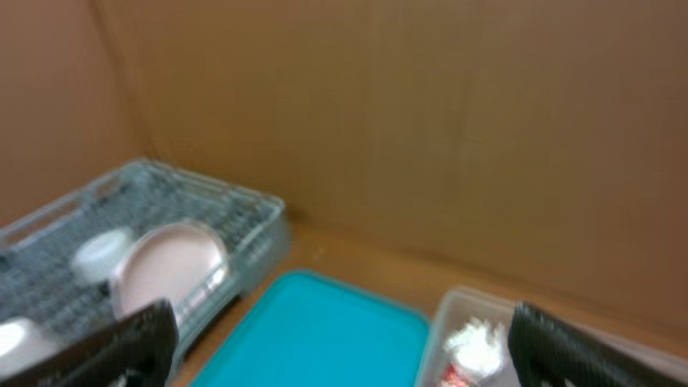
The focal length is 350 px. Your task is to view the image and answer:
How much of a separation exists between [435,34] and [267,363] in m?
0.55

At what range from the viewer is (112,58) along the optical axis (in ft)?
2.77

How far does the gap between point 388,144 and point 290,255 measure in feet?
1.05

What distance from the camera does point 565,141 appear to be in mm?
475

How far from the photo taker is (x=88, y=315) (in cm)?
62.0

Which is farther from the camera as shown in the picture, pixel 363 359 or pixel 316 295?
pixel 316 295

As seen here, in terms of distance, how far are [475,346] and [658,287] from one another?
30.0cm

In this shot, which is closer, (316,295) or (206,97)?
(316,295)

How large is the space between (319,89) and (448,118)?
227mm

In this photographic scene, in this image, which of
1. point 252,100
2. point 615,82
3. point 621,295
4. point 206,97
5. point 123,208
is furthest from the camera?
point 123,208

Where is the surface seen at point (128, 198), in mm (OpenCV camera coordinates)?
(-551, 16, 899)

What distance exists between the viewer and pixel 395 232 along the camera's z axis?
710 millimetres

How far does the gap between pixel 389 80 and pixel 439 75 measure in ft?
0.25

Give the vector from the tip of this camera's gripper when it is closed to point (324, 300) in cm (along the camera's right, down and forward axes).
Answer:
(-3.1, 16.4, 54.6)

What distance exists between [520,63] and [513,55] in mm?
15

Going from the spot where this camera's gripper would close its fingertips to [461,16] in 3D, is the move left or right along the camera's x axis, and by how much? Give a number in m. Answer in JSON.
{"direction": "right", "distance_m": 0.158}

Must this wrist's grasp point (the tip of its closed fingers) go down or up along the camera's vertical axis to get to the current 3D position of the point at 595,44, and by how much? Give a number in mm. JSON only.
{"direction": "up", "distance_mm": 208}

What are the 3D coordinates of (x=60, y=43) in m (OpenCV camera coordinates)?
(-0.634, -0.337, 0.782)

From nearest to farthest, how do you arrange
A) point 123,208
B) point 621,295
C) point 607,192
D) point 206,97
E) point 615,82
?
point 615,82, point 607,192, point 621,295, point 206,97, point 123,208

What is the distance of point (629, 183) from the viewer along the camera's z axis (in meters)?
0.47

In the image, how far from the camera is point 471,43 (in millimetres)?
464

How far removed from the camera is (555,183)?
51.1cm

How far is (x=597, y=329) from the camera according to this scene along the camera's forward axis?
0.56 meters

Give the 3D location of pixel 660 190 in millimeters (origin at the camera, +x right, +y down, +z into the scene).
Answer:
(420, -2, 454)

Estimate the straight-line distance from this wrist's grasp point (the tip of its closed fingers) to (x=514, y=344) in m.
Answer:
0.05

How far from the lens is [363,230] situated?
747mm

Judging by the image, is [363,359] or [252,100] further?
[252,100]
